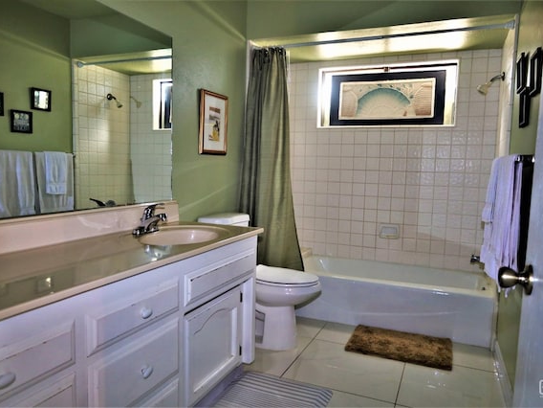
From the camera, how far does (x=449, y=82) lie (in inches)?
141

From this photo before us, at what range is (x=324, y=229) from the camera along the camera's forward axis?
398 centimetres

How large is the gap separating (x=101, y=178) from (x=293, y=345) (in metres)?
1.60

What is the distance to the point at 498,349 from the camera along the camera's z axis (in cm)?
262

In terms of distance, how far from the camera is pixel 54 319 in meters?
1.16

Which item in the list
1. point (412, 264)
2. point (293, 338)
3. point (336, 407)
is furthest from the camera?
point (412, 264)

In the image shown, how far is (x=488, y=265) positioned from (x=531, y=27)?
126 cm

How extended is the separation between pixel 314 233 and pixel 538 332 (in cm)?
316

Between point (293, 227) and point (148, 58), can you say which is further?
point (293, 227)

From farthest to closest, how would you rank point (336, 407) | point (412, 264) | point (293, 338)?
point (412, 264), point (293, 338), point (336, 407)

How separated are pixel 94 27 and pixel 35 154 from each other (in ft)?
2.16

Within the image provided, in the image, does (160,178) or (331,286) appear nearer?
(160,178)

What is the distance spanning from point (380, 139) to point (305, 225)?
1.05 m

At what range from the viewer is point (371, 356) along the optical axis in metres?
2.69

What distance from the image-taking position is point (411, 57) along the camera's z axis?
360cm

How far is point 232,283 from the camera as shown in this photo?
214cm

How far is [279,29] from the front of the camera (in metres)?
3.17

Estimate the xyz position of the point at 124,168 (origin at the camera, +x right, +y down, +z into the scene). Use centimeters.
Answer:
(-77, -19, 224)

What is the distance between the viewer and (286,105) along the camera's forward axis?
3178 millimetres

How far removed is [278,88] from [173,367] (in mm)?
2159

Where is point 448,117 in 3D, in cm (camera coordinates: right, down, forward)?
(149, -73, 359)

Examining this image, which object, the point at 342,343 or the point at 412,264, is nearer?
the point at 342,343

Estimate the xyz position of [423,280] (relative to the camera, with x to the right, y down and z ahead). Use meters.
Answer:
(1.27, 0.64, 3.59)
